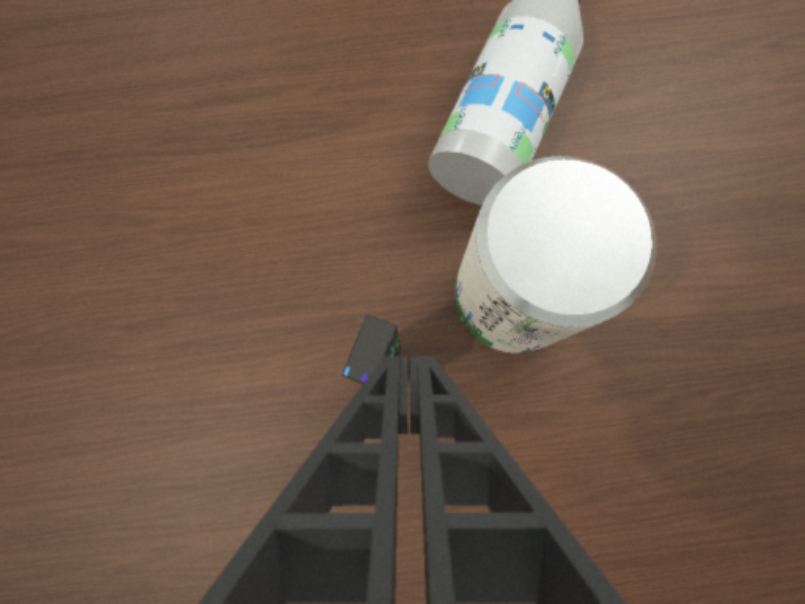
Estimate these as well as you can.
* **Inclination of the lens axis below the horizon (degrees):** 78 degrees
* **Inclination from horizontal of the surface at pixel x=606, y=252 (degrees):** 0 degrees
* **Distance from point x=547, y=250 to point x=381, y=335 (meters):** 0.077m
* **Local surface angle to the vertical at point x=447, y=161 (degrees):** 0 degrees
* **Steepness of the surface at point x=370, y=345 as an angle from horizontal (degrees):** 0 degrees
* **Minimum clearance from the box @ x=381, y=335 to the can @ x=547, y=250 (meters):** 0.041m
